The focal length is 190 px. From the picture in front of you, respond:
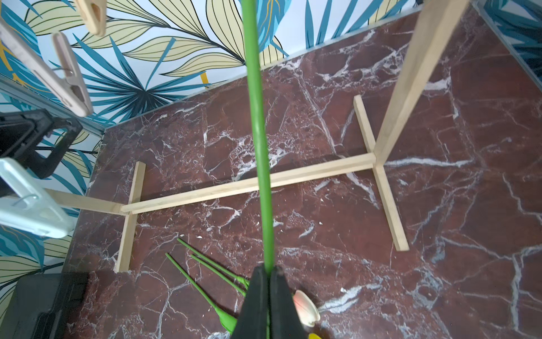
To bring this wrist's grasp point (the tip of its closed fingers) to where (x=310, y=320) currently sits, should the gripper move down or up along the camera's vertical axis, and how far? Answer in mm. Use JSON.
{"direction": "down", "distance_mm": 163}

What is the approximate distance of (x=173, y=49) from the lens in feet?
1.690

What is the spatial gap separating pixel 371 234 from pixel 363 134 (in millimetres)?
174

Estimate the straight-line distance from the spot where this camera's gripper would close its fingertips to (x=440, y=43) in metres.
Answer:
0.185

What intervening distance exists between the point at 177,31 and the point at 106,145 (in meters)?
0.482

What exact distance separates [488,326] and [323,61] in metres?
0.515

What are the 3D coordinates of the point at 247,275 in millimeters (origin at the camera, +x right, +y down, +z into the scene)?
(-34, 194, 364)

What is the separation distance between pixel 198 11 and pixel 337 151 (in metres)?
0.439

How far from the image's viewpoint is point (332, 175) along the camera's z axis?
0.359 m

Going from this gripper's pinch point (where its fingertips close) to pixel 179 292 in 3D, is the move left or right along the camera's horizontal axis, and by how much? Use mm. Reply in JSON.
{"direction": "left", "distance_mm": 182}

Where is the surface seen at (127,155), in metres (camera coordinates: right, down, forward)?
(-0.458, -0.035, 0.629)

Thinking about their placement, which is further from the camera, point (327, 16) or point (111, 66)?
point (111, 66)

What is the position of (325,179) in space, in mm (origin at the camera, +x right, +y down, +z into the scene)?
(116, 23, 375)

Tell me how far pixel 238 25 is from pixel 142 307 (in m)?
0.654

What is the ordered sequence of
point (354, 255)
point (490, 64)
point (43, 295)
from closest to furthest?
point (354, 255) < point (490, 64) < point (43, 295)

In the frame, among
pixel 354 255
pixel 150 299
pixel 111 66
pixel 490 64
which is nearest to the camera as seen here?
pixel 354 255

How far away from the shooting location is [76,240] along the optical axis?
57.3cm

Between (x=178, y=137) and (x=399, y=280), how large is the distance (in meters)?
0.594

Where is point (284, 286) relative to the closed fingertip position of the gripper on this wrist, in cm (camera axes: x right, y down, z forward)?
(0.7, -0.5, -1.7)

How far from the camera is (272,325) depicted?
0.210ft

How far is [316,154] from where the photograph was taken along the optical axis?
40.0 centimetres

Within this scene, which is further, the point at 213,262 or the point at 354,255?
the point at 213,262

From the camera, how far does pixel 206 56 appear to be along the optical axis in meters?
0.538

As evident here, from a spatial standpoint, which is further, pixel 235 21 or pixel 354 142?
pixel 235 21

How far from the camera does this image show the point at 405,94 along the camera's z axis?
0.180 metres

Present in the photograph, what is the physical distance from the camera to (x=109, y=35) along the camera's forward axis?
1.558 feet

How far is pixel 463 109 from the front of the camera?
13.09 inches
